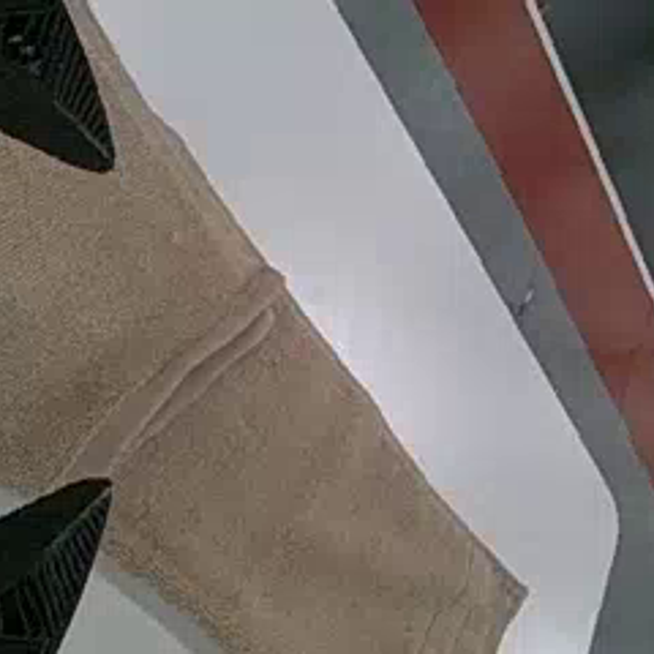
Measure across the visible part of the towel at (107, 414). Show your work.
Real size ≈ 17.5 cm
Edge pixels: (11, 487), (285, 281)
Size in pixels = √((285 - 11)² + (487 - 281)²) = 343 px
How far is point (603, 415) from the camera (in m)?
2.482
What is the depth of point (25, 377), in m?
0.243
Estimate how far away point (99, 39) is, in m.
0.280
